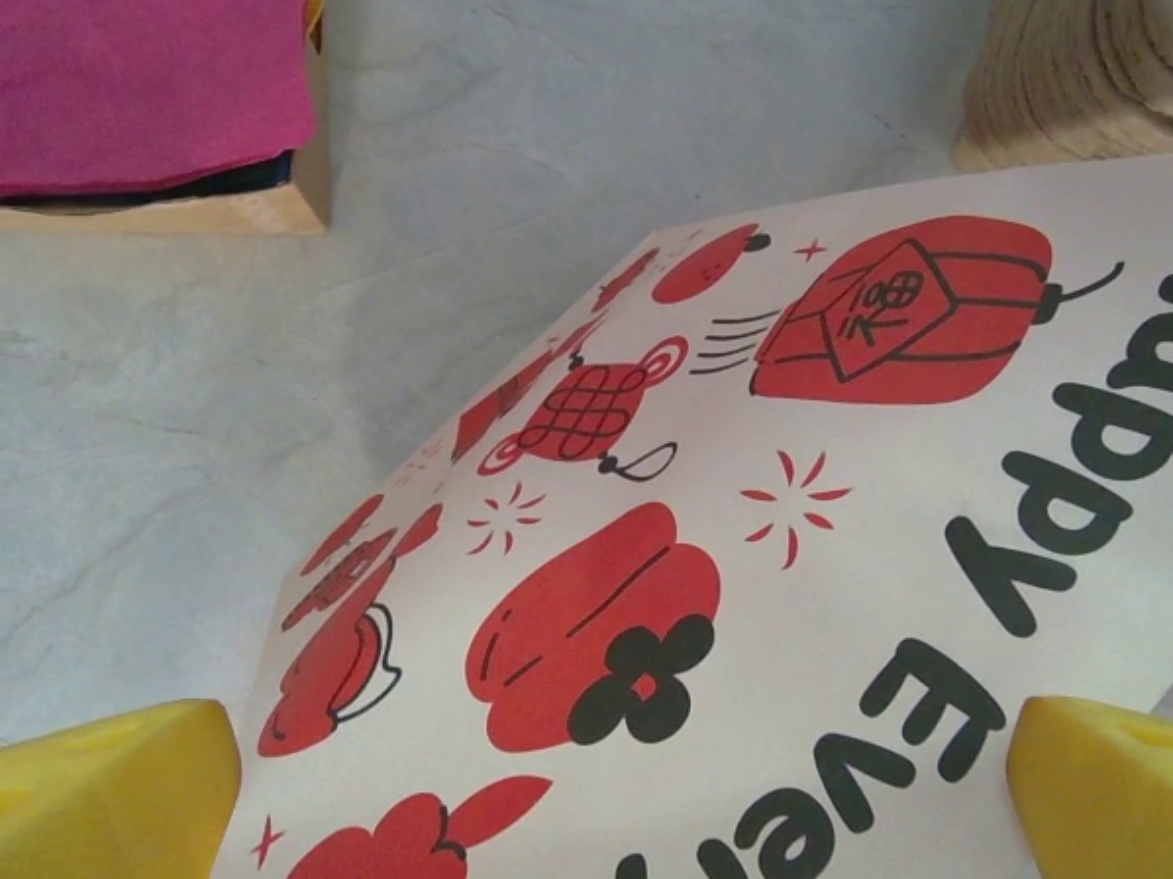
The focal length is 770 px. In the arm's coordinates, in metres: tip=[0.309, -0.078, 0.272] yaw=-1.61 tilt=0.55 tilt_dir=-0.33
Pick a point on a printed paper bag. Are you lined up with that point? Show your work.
Printed paper bag: at (687, 634)
Spot straight below the gripper: (575, 663)
Error right in the picture: about 0.018 m
Error up in the picture: about 0.007 m
Picture right, in the arm's axes = (cos(yaw), sin(yaw)) = (cos(-1.61), sin(-1.61)) = (-0.039, -0.999)
Picture up, in the arm's axes = (-sin(yaw), cos(yaw)) = (0.999, -0.039)
Move = error right * picture right + error up * picture up = 0.018 * (-0.039, -0.999) + 0.007 * (0.999, -0.039) = (0.006, -0.018) m
Target = tip + move = (0.309, -0.078) + (0.006, -0.018) = (0.315, -0.096) m
Distance to move = sqrt(0.006^2 + (-0.018)^2) = 0.019 m
Lined up (within 0.02 m)? 0.019 < 0.02, so yes
